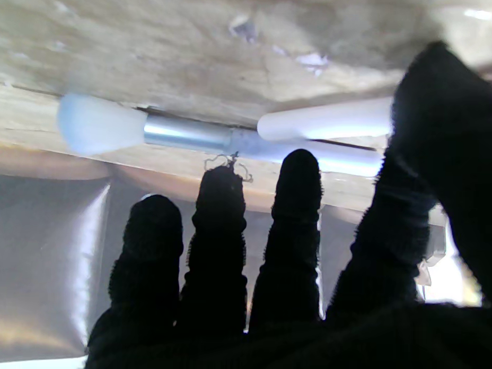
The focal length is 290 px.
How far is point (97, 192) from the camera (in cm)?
36.5
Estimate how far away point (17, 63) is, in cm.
10.5
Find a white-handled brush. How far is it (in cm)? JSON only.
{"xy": [100, 126], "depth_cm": 12.5}
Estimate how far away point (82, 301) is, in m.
0.333
